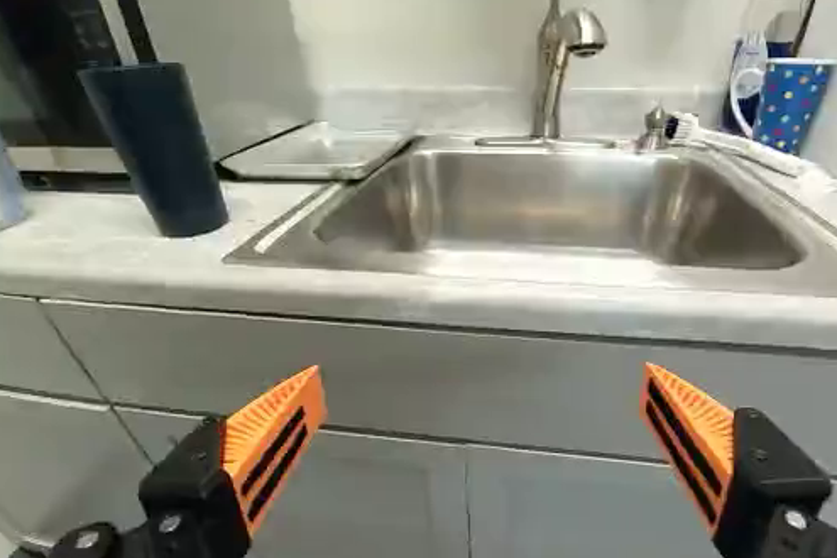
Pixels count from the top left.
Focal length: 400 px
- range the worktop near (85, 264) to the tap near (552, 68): 66 cm.
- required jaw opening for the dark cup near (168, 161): 8 cm.
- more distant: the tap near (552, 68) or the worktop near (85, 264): The tap.
